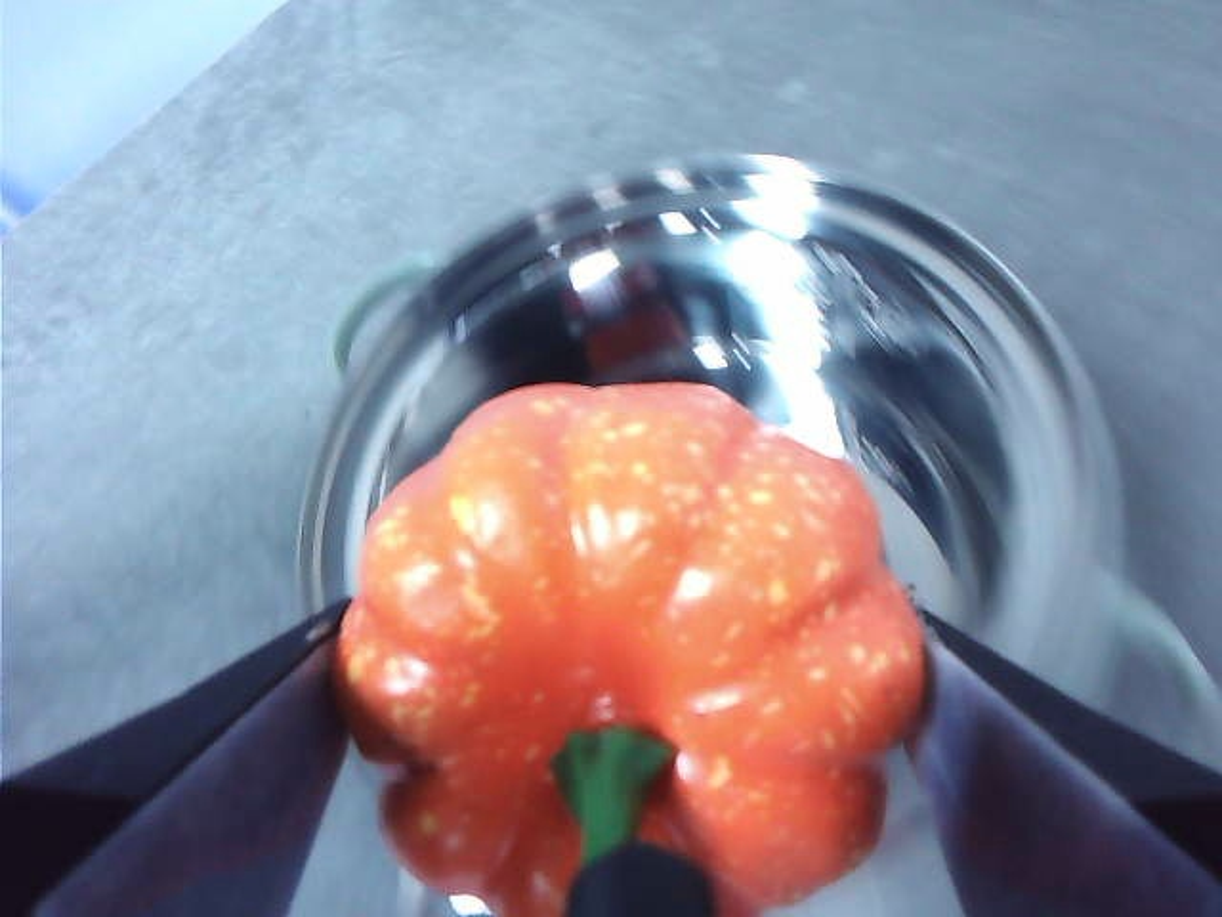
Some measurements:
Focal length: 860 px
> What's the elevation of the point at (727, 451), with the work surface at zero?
~25.7 cm
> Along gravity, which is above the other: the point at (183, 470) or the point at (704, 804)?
The point at (704, 804)
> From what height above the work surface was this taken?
~35.6 cm
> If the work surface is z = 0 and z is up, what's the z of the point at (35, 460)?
~0.0 cm
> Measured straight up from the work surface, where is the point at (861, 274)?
~12.6 cm
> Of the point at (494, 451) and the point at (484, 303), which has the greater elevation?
The point at (494, 451)
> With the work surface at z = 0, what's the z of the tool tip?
~23.0 cm
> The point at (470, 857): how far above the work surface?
~24.1 cm
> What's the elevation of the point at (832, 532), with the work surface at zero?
~25.4 cm
